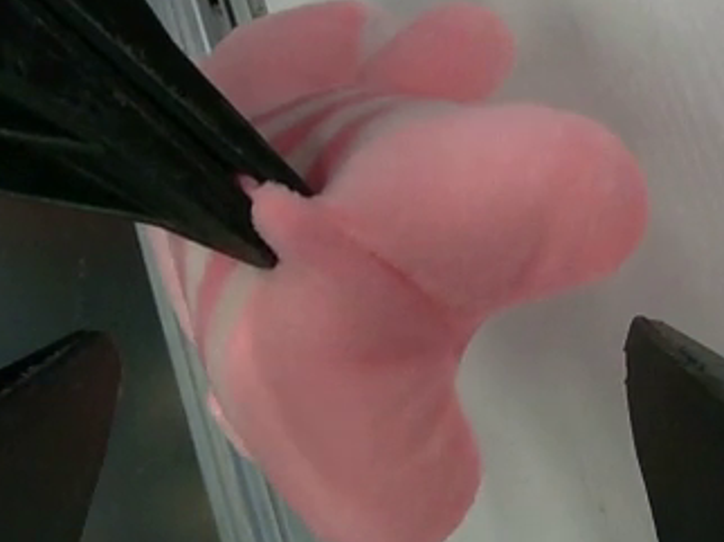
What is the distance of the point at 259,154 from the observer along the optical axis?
0.168 metres

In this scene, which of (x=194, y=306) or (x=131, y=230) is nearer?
(x=194, y=306)

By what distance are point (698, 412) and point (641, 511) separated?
0.688ft

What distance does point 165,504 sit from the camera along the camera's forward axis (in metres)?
0.478

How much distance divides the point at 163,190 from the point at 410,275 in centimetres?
4.8

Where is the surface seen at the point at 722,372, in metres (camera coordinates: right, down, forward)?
(0.047, 0.013, 0.114)

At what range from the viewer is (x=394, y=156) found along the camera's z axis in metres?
0.166

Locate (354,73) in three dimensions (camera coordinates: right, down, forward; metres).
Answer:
(-0.002, -0.050, 0.223)

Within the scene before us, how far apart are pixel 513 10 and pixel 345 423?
20.8 centimetres

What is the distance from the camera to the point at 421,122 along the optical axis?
0.558 feet

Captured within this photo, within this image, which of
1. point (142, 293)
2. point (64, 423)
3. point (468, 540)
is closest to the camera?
point (64, 423)

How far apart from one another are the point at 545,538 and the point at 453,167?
21.1 centimetres

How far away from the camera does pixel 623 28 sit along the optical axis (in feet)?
0.978

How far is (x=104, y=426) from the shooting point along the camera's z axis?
144mm

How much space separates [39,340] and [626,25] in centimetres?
40.3

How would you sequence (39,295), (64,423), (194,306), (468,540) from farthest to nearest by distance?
1. (39,295)
2. (468,540)
3. (194,306)
4. (64,423)

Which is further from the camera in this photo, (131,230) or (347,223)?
(131,230)

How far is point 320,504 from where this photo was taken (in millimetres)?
175

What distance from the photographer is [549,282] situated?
168mm

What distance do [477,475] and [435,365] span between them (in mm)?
26

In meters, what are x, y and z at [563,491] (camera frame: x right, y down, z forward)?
(0.073, 0.080, 0.323)

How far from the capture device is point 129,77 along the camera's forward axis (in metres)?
0.157
